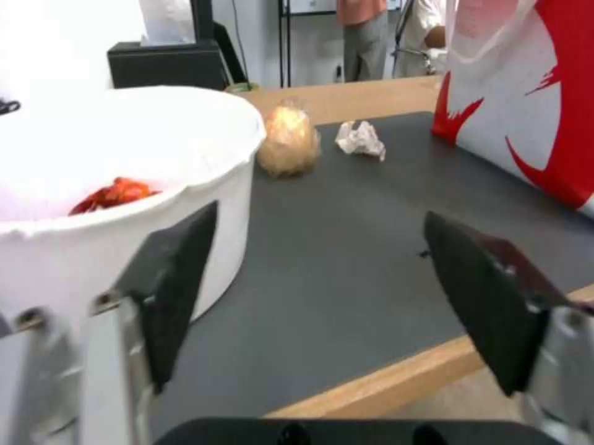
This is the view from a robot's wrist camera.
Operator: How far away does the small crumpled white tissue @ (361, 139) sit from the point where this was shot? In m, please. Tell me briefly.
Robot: 0.432 m, roughly.
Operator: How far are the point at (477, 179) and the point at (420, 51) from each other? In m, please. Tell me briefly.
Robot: About 2.022 m, straight-line.
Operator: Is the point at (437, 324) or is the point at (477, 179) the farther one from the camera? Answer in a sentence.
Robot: The point at (477, 179) is further.
